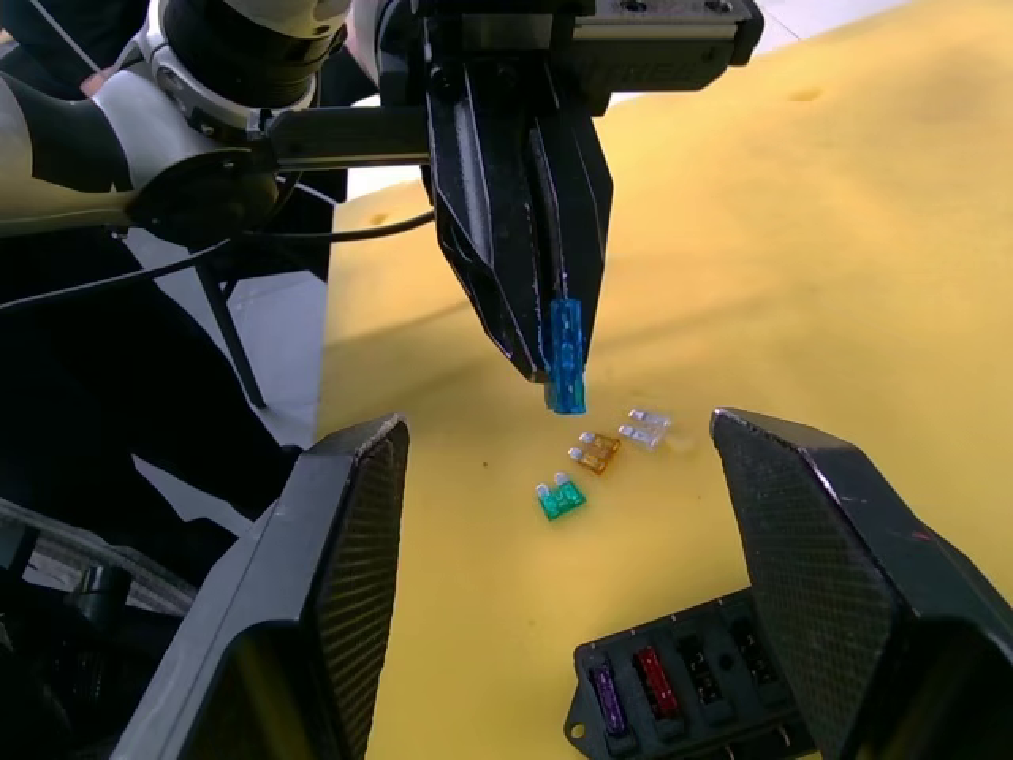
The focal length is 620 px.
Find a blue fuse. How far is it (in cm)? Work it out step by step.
Position in the image: (564, 388)
Edge pixels: (565, 298), (565, 414)
Size in pixels = 414 - 298 = 116 px
True size: about 1.9 cm
Depth = focal length * true size / size in pixels = 620 * 1.9 / 116 = 10.2 cm
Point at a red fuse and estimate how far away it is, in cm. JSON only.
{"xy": [649, 665], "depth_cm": 19.0}
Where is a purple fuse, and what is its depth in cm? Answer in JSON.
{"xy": [603, 681], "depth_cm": 19.1}
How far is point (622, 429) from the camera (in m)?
0.272
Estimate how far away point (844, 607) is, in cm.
6.5
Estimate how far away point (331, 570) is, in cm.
6.3
